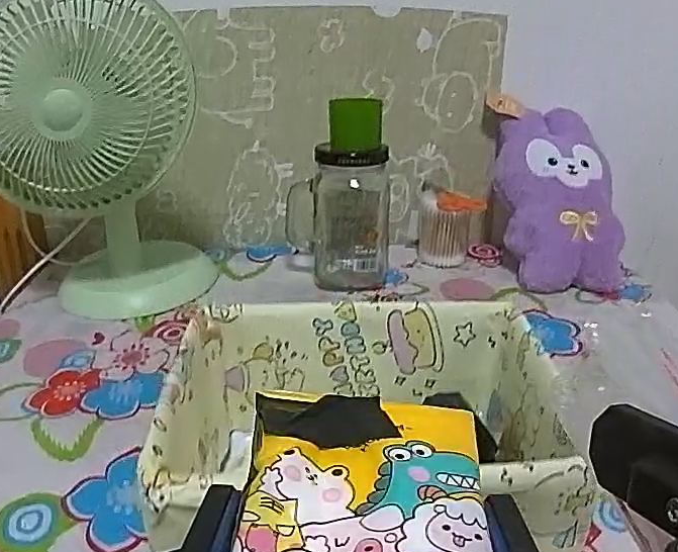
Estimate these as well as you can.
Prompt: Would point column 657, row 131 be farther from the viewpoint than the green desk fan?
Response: yep

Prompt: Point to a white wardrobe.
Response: I can't find the white wardrobe in this picture.

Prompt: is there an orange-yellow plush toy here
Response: nope

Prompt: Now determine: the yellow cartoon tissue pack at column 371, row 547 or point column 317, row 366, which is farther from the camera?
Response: point column 317, row 366

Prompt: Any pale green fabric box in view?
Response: yep

